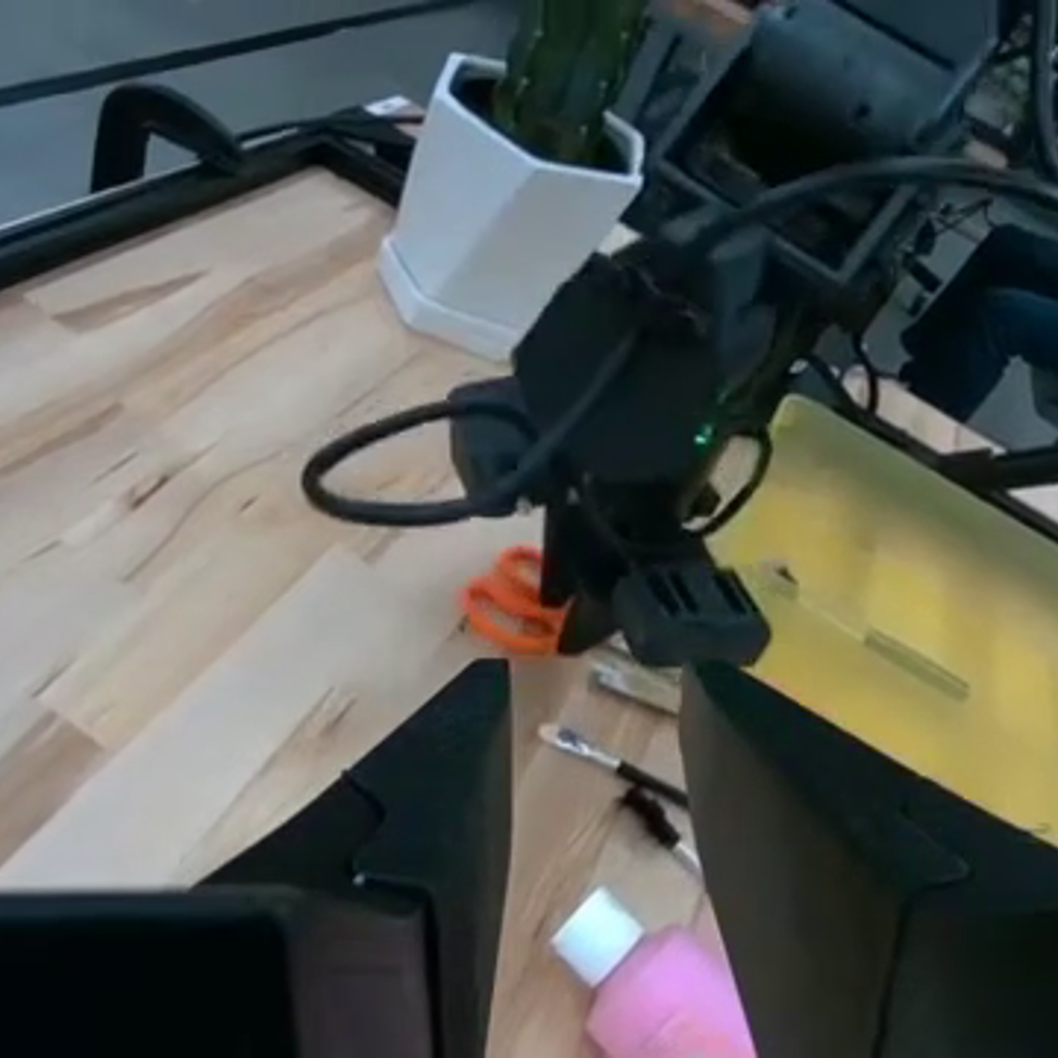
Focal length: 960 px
### In the displayed image, does the white cap located at (598, 936) lie down or up relative to the orange-handled scissors?
down

### From what you can see, is the white cap located at (598, 936) too wide to fit between fingers opened to 4 cm? Write 1 for yes and 0 for no.
0

